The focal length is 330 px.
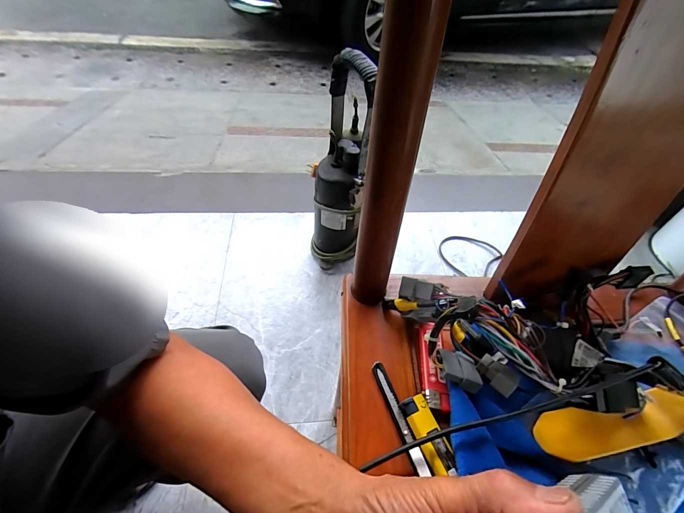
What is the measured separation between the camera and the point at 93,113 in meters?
1.42

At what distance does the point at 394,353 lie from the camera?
30.5 centimetres

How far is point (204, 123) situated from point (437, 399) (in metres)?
1.55

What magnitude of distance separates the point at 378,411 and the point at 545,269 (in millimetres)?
206

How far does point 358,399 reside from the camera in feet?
0.90

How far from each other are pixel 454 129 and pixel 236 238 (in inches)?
48.57

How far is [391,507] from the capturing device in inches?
7.23

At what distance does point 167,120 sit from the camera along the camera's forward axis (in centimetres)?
150.0

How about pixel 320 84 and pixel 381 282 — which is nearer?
pixel 381 282

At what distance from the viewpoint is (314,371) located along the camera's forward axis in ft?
2.33

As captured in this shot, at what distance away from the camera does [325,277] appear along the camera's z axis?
0.86 m

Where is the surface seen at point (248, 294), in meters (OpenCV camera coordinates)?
(-0.228, 0.094, 0.806)

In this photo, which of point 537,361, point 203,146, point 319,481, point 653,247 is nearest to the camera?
point 319,481

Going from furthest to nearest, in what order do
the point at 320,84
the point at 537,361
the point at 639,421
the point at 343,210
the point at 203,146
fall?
the point at 320,84 > the point at 203,146 > the point at 343,210 > the point at 639,421 > the point at 537,361

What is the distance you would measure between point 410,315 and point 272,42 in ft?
7.42

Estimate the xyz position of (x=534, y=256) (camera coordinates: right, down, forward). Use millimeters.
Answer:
(179, 0, 306)

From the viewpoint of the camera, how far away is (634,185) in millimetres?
263

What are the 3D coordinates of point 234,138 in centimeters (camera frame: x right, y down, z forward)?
(-44.3, -48.6, 135.9)

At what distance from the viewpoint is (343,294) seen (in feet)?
1.17

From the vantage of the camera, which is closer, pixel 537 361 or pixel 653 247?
pixel 537 361

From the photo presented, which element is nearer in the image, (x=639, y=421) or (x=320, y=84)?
(x=639, y=421)

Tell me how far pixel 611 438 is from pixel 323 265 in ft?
2.22

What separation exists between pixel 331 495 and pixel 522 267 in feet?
0.82
